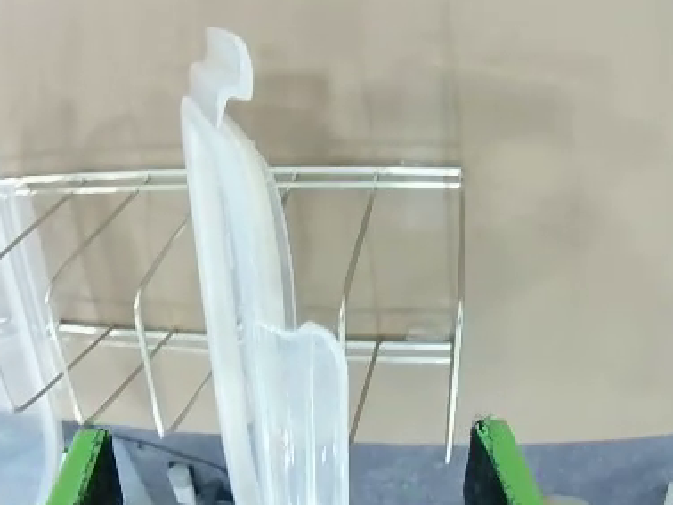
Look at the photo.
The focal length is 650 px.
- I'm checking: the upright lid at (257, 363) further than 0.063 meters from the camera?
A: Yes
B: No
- A
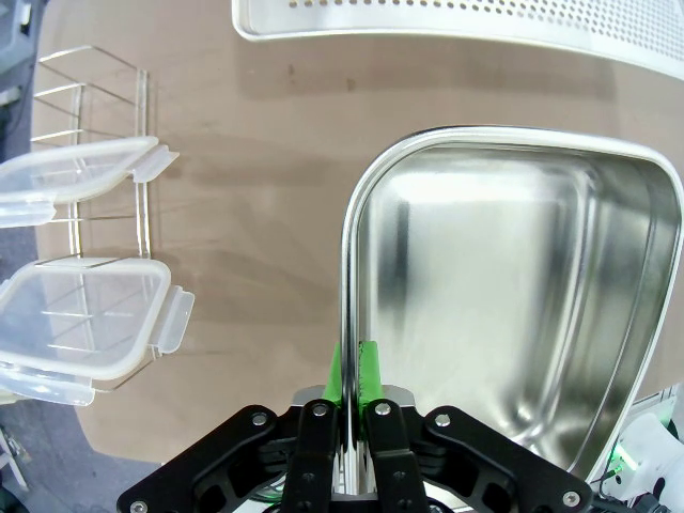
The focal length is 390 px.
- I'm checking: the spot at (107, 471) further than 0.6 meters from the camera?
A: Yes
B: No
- A
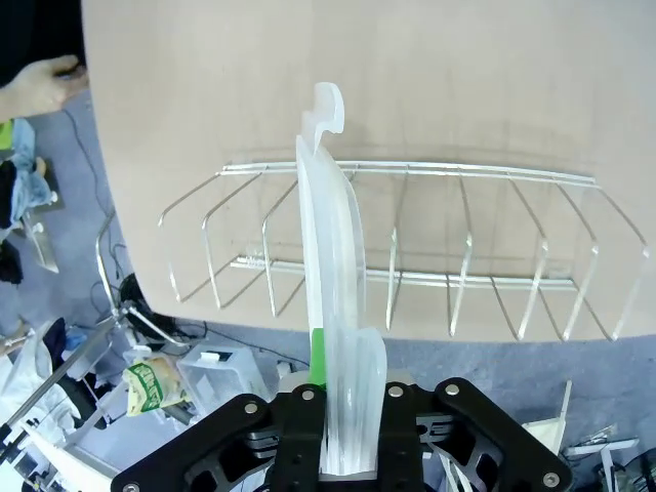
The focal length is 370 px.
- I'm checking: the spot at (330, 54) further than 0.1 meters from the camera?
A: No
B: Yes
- B
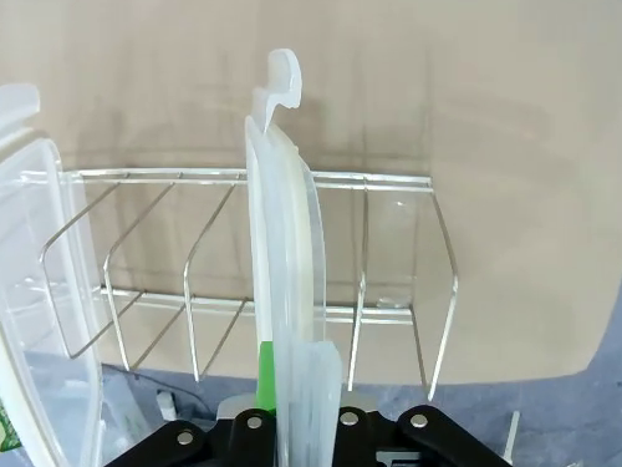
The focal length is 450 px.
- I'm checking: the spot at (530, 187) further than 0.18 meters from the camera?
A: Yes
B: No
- A
